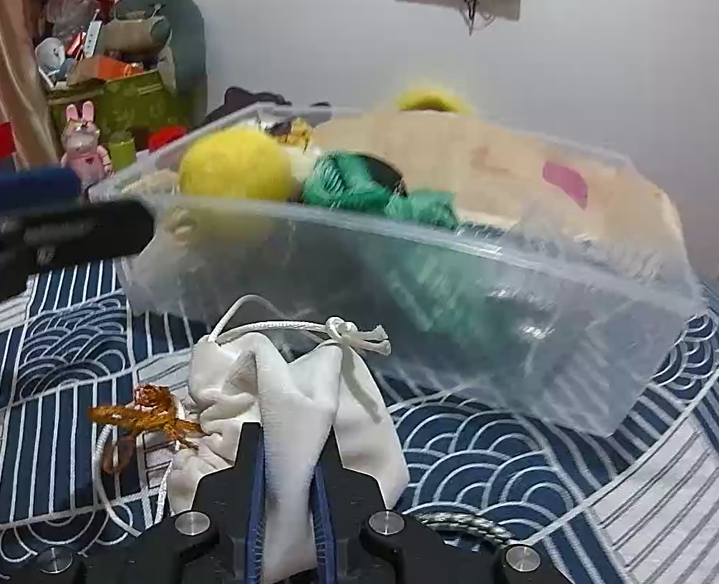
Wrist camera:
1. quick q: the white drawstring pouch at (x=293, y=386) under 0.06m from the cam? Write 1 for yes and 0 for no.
0
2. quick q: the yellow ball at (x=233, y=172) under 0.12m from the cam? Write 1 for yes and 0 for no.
0
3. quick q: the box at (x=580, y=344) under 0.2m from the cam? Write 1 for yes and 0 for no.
1
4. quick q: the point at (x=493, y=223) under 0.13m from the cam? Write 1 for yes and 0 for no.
0
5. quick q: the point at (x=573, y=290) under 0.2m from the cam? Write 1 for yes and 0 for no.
1
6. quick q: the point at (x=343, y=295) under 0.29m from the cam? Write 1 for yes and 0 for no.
1
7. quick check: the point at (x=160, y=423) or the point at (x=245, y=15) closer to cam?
That's the point at (x=160, y=423).
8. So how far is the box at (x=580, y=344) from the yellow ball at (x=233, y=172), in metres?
Somewhere around 0.14m.
